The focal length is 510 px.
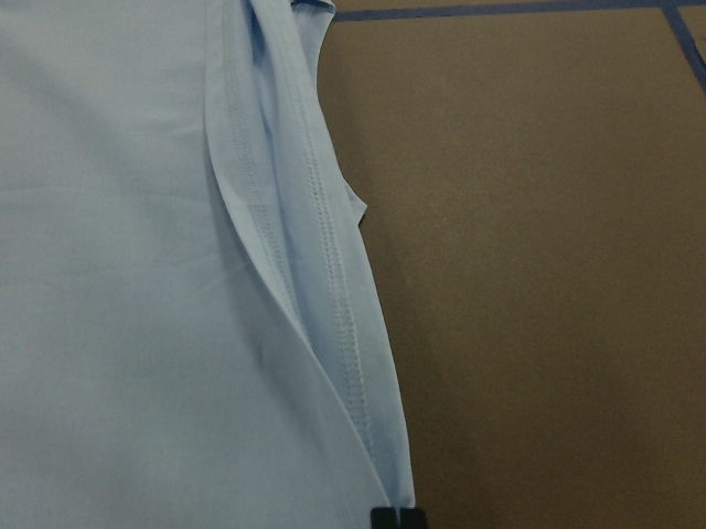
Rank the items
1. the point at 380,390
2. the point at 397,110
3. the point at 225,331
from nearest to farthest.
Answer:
1. the point at 380,390
2. the point at 225,331
3. the point at 397,110

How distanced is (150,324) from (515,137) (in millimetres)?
204

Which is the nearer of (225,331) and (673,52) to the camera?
(225,331)

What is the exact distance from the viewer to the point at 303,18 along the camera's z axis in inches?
12.58

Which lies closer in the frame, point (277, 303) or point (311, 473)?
point (311, 473)

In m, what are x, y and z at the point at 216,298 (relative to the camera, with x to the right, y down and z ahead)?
(-0.061, 0.016, 0.227)

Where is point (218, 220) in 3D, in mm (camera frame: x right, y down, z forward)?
(-66, -20, 247)

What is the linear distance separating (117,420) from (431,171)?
0.183 m

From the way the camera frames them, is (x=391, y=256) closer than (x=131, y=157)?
Yes

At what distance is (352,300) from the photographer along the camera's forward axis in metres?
0.195

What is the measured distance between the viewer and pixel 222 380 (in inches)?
8.20

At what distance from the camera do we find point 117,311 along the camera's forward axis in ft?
0.738

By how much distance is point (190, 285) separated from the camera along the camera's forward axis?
23.0 cm

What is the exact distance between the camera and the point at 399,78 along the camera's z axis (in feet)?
0.972

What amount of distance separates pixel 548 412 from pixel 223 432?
0.417ft

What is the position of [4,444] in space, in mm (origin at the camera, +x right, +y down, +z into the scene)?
(-136, 71, 197)

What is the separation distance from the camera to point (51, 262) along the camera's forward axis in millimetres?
238

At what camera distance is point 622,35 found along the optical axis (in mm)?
310

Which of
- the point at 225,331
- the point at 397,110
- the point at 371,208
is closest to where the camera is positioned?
the point at 225,331

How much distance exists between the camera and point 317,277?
20.6 cm

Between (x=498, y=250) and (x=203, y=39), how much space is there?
22.2 cm

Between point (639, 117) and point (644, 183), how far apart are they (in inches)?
1.83

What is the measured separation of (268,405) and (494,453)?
0.292 ft
